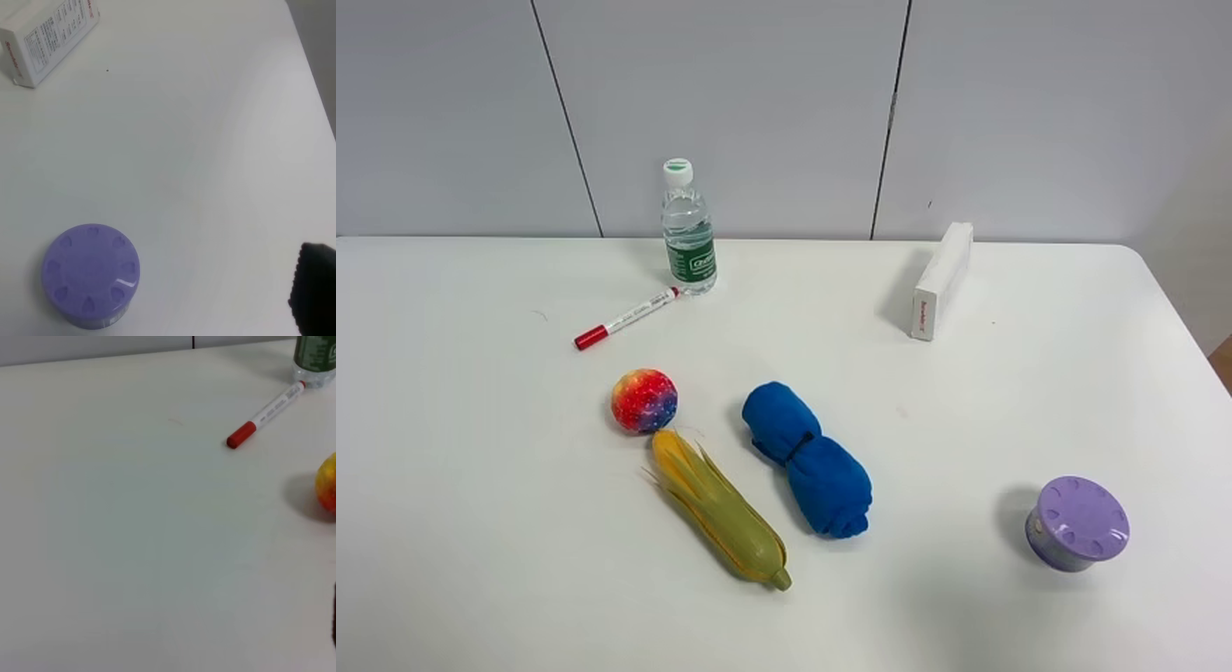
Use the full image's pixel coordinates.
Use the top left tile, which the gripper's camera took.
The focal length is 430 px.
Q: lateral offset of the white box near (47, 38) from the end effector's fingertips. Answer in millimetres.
left: 61
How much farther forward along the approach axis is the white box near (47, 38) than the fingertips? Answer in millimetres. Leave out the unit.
381
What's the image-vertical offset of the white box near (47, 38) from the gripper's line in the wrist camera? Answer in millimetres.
up: 25
